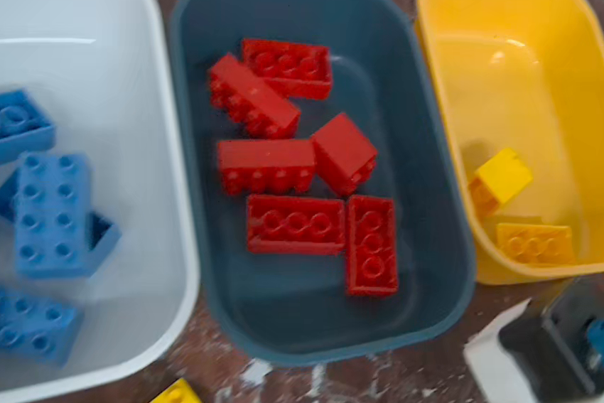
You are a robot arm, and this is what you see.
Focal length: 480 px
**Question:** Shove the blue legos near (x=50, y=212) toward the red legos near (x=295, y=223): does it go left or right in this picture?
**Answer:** right

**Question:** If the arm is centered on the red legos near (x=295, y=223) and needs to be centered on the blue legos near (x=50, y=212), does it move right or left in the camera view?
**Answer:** left

